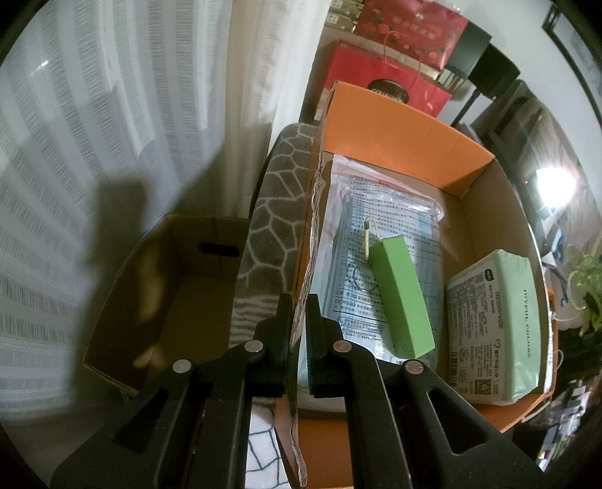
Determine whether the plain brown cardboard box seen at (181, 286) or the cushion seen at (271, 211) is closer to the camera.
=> the cushion
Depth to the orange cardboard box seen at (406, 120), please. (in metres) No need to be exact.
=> The camera is 0.21 m from the orange cardboard box seen at (406, 120).
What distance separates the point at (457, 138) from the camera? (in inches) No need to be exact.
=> The point at (457, 138) sits about 8 in away.
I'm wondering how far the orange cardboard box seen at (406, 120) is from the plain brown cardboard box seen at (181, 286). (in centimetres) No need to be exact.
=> Somewhere around 47 cm.
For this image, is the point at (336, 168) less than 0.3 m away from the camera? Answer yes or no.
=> Yes
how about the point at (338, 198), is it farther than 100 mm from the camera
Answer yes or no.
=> Yes
